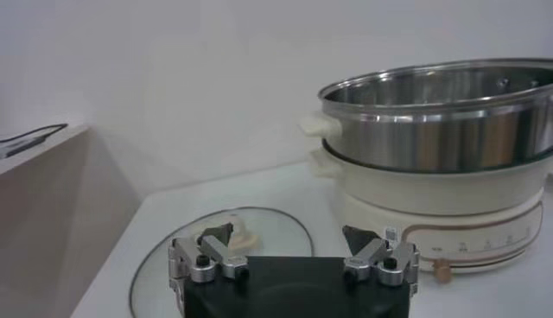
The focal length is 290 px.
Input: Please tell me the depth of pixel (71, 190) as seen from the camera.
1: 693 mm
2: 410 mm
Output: 1
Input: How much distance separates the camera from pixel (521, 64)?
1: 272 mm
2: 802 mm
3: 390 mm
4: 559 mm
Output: 3
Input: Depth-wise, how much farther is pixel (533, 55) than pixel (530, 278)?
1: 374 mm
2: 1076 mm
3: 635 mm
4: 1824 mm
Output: 1
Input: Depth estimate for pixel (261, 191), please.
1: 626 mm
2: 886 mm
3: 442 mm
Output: 1
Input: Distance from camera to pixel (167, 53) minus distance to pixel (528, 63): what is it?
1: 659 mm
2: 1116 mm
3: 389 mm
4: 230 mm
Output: 4
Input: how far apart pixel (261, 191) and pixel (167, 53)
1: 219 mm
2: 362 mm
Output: 2
